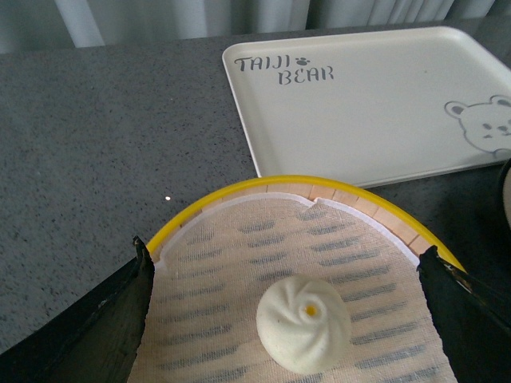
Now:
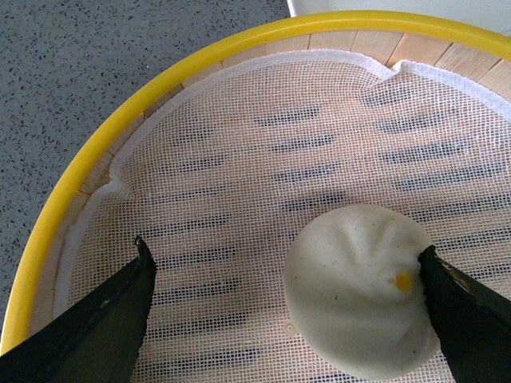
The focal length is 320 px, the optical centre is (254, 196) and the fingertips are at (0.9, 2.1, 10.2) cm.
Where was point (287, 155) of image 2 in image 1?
[259, 249]
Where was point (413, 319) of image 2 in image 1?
[318, 331]
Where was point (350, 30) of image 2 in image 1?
[286, 183]
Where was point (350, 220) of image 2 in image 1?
[288, 282]
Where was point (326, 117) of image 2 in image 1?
[280, 228]
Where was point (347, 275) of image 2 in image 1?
[284, 309]
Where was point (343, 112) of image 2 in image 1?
[290, 224]
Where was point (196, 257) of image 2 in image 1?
[204, 311]
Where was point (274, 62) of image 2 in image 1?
[250, 199]
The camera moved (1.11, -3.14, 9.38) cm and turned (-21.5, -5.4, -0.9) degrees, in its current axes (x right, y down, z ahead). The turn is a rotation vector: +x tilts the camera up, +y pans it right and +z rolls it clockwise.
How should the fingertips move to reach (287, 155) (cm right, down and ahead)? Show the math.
Same point in image 1: (259, 249)
Lens distortion: small
With the camera's turn undone = (259, 249) rotated by (21.5, 5.4, 0.9) degrees = (290, 128)
Parallax in y = 128 − 155 = -27 px
Pixels from centre = 128 − 196 = -68 px
Depth = (focal length × move down − pixels from centre × move ahead) / parallax = (320 × (-3.14) − (-68) × 9.38) / (-27) = (-1004.8 − (-637.84)) / (-27) = -366.96 / (-27) = 13.6 cm
Right of the camera = (x − centre x) × depth / focal length = (287 − 254) × 13.6 / 320 = 1.4 cm
Down from the camera = (y − centre y) × depth / focal length = (155 − 196) × 13.6 / 320 = -1.7 cm
Offset = (right, down, depth) − fingertips = (1.4, -1.7, 13.6) − (0.9, 2.1, 10.2) = (0.5, -3.8, 3.4) cm
If I closed now, would that point be between the fingertips? no
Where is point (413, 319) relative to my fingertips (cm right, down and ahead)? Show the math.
Same point in image 1: (318, 331)
Lens distortion: small
With the camera's turn undone = (318, 331) rotated by (21.5, 5.4, 0.9) degrees = (343, 206)
Parallax in y = 206 − 319 = -113 px
Pixels from centre = 206 − 196 = 10 px
Depth = (focal length × move down − pixels from centre × move ahead) / parallax = (320 × (-3.14) − 10 × 9.38) / (-113) = (-1004.8 − 93.8) / (-113) = -1098.6 / (-113) = 9.7 cm
Right of the camera = (x − centre x) × depth / focal length = (413 − 254) × 9.7 / 320 = 4.8 cm
Down from the camera = (y − centre y) × depth / focal length = (319 − 196) × 9.7 / 320 = 3.7 cm
Offset = (right, down, depth) − fingertips = (4.8, 3.7, 9.7) − (0.9, 2.1, 10.2) = (3.9, 1.6, -0.5) cm
If I closed now, would that point be between the fingertips? maybe
